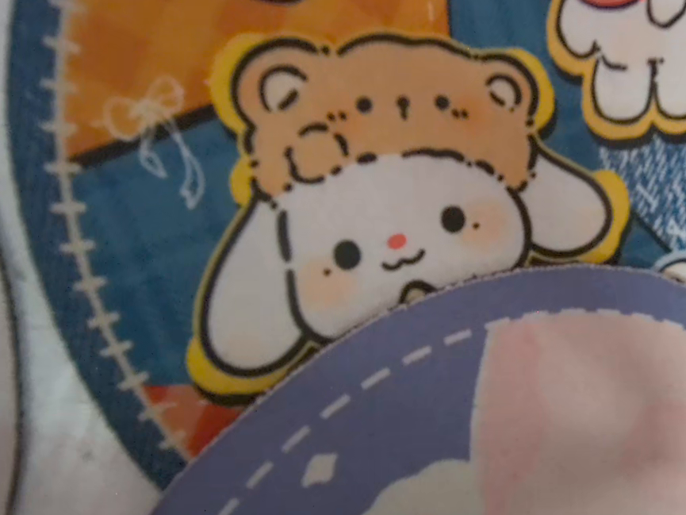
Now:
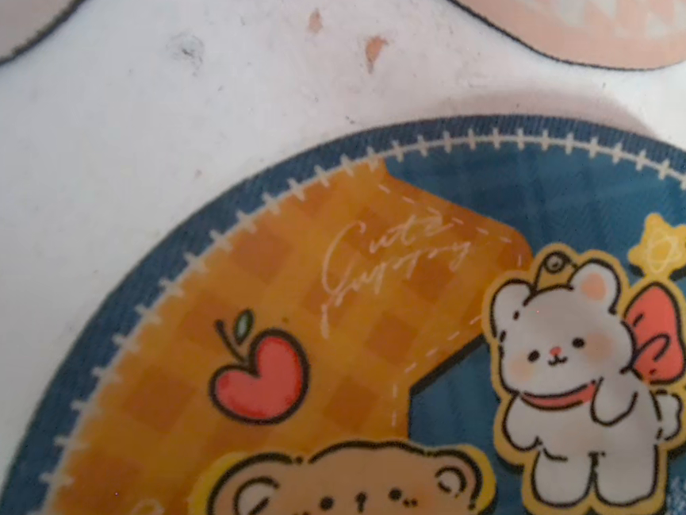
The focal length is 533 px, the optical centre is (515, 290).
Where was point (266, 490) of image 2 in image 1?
[293, 81]
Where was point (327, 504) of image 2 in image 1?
[364, 105]
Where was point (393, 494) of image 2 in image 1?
[440, 102]
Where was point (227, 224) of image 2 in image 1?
out of view
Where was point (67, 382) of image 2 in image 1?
out of view
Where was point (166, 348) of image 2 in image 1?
out of view
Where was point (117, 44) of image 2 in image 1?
out of view
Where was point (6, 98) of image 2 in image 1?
out of view
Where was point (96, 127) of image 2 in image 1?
out of view
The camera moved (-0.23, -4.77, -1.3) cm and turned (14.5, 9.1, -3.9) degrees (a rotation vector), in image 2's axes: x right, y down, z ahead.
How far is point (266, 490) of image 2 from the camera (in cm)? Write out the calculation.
Same point in image 1: (293, 81)
Lens distortion: small, but non-square pixels can throw off triangulation
Estimated depth ≈ 9.9 cm
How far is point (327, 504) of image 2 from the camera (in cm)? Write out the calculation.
Same point in image 1: (364, 105)
Lens distortion: small, but non-square pixels can throw off triangulation
Estimated depth ≈ 10.4 cm
